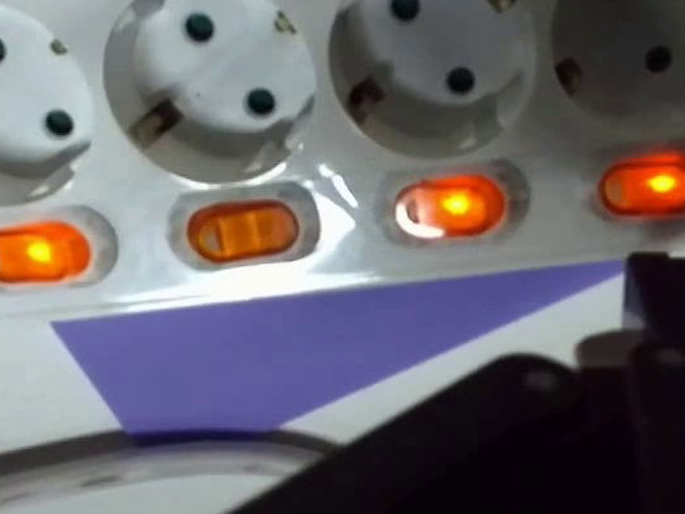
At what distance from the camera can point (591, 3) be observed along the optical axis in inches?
7.30

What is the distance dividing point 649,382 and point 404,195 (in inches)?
3.27

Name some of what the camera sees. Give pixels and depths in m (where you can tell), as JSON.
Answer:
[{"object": "extension cord", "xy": [449, 82]}, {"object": "dull switch", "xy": [242, 230], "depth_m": 0.196}]

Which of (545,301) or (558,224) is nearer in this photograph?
(558,224)

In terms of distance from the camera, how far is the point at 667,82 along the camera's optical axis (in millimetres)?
187

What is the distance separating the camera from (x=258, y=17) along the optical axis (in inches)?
7.62

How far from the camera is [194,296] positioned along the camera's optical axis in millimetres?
204

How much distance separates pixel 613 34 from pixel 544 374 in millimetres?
97

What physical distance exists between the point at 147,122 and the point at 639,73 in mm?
100

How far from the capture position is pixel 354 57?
0.623ft

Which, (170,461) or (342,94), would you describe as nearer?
(342,94)

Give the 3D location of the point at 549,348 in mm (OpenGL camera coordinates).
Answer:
(53, -24, -240)

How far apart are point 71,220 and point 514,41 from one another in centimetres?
9.5

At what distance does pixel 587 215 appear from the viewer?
0.618ft

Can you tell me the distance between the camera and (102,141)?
0.191 m

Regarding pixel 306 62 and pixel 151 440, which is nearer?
pixel 306 62

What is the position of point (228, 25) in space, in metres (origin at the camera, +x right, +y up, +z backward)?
(-0.023, 0.047, -0.196)

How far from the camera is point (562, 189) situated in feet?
0.612
